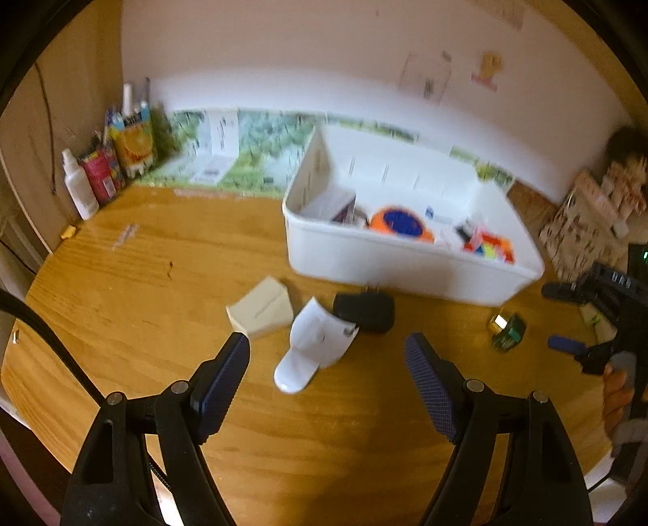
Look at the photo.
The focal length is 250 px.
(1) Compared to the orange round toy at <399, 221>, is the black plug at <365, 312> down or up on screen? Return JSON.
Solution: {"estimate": "down"}
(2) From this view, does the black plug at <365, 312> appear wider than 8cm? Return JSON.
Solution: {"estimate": false}
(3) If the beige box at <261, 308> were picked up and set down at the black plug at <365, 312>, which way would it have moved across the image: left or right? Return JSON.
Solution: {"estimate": "right"}
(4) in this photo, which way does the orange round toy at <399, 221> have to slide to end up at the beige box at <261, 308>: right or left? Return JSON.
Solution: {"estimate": "left"}
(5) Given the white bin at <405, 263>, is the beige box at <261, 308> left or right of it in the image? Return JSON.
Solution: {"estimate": "left"}
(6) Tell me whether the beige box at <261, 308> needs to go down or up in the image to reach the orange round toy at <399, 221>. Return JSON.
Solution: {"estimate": "up"}
